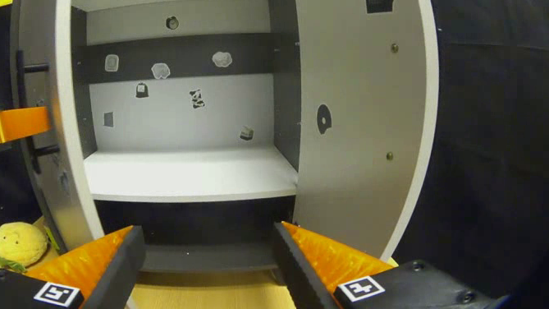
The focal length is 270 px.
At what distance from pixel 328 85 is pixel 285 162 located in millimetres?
282

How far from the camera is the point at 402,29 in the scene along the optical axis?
0.157 m

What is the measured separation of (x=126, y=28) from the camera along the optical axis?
48.6 cm

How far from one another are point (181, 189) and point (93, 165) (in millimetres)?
244

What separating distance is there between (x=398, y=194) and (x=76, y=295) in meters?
0.213

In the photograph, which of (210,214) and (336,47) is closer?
(336,47)

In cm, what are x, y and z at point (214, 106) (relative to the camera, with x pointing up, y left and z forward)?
(13.1, 14.4, 61.3)

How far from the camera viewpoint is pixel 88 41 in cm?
46.8

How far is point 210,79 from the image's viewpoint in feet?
1.922

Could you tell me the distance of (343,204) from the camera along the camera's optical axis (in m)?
0.291

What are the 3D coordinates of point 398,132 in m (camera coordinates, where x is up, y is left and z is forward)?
(0.015, -0.099, 0.191)

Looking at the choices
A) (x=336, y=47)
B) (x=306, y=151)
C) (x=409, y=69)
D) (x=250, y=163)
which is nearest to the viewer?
(x=409, y=69)

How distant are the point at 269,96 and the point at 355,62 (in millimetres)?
418

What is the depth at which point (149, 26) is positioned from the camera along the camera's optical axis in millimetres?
501

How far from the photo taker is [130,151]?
0.583 m

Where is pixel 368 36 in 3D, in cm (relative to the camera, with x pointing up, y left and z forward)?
(11.1, -9.1, 20.3)

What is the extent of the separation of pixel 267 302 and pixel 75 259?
0.530 metres

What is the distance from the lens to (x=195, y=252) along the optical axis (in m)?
0.511

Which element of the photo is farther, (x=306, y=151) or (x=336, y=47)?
(x=306, y=151)

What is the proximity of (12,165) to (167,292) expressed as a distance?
0.713m

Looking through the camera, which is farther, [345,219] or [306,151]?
[306,151]

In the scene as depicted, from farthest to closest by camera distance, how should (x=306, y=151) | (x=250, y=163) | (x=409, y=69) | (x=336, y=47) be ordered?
1. (x=250, y=163)
2. (x=306, y=151)
3. (x=336, y=47)
4. (x=409, y=69)

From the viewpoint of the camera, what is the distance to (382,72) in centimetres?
19.8
